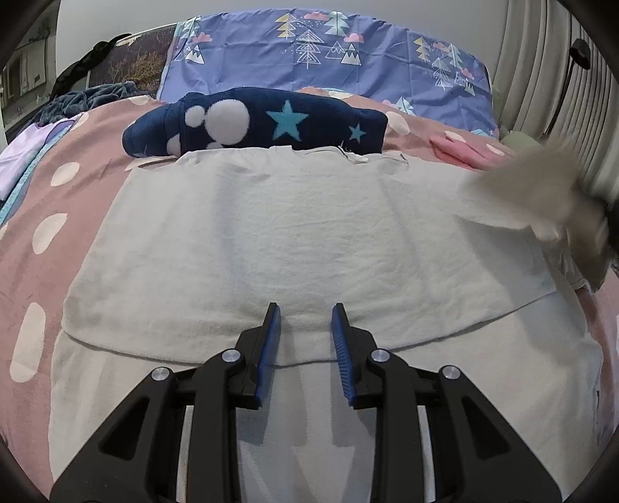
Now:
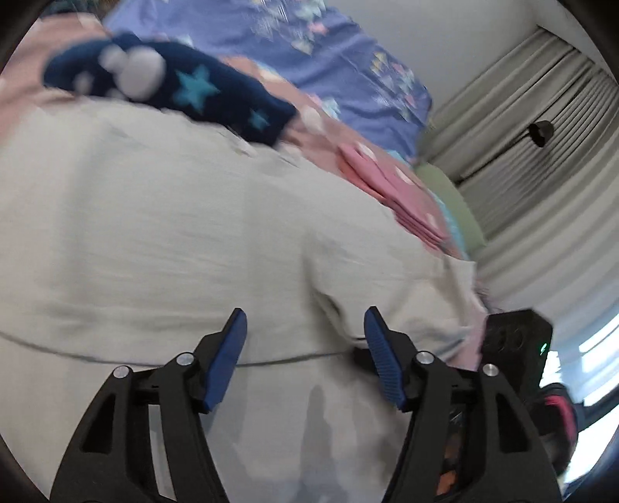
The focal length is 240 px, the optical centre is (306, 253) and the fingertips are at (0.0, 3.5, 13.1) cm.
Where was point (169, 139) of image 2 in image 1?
[287, 165]
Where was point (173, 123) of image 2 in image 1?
[284, 152]
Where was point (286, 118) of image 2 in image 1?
[384, 125]
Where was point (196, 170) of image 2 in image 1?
[322, 185]
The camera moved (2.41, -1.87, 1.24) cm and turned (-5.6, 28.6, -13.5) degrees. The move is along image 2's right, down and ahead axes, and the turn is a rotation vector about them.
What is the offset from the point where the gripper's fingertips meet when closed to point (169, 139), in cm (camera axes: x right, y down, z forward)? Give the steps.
Match in image 1: (287, 165)
Lens distortion: too large to triangulate
Depth by eye ~ 16.9 cm
Right of the camera ~ -12.1 cm
Down from the camera ~ -10.0 cm
From the fingertips = (right, down, depth) - fingertips = (-12.1, -10.0, 16.9) - (0.0, 3.5, 13.1) = (-12.1, -13.5, 3.8) cm
Would closing now pinch that exact spot? no
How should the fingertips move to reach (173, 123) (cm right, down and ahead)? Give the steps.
Match in image 1: (284, 152)
Lens distortion: too large to triangulate
Depth by eye ~ 18.5 cm
Right of the camera ~ -13.3 cm
Down from the camera ~ -12.8 cm
From the fingertips = (right, down, depth) - fingertips = (-13.3, -12.8, 18.5) - (0.0, 3.5, 13.1) = (-13.3, -16.3, 5.4) cm
Would closing now pinch that exact spot? no
